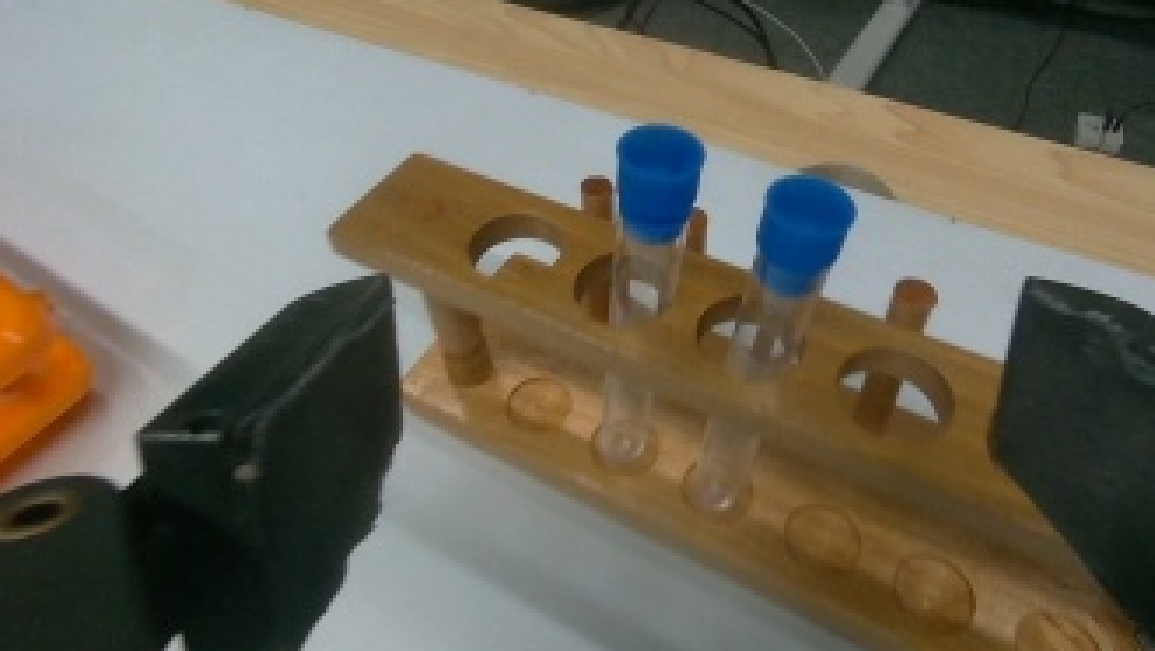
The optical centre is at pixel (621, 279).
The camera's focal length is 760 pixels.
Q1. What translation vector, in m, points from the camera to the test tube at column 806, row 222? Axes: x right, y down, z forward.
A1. [0.032, -0.010, 0.132]

